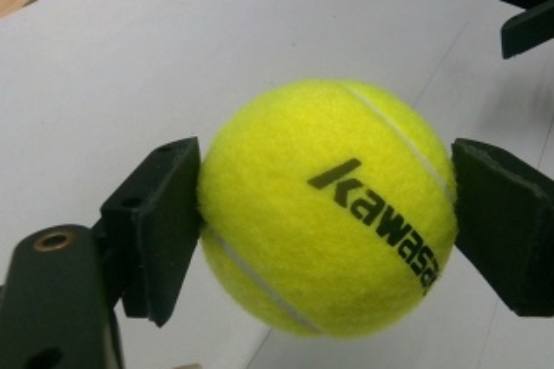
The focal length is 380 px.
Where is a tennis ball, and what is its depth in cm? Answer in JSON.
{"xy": [327, 177], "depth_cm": 6.7}
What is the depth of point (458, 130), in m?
0.27
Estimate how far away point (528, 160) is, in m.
0.26
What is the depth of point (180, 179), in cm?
8.5
